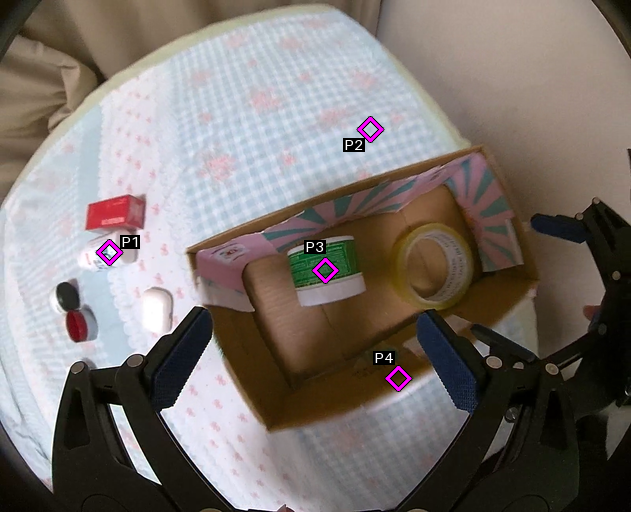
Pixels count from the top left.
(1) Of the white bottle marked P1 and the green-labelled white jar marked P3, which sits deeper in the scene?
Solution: The white bottle.
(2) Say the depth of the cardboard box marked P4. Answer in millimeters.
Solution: 146 millimeters.
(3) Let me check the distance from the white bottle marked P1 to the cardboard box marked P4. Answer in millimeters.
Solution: 318 millimeters.
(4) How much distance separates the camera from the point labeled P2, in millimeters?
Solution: 264 millimeters.
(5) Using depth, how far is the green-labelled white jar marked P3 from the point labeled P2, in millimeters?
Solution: 189 millimeters.
